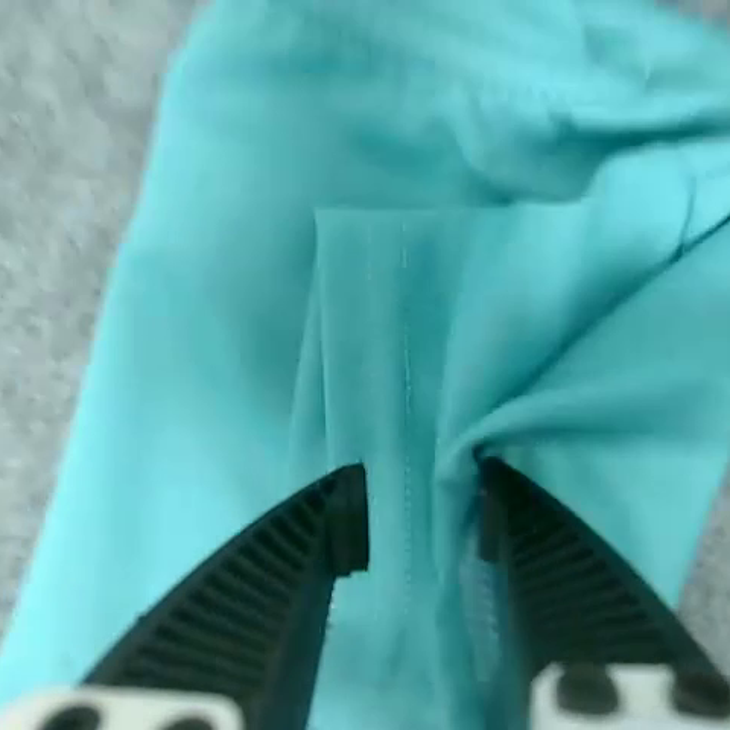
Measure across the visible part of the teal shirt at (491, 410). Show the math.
Physical span ≈ 13.4 cm
Endpoints: (106, 298), (721, 478)
Apparent span = √((721 - 106)² + (478 - 298)²) = 641 px
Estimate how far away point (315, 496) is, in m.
0.119
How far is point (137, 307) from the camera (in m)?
0.148
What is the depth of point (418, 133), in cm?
13.6
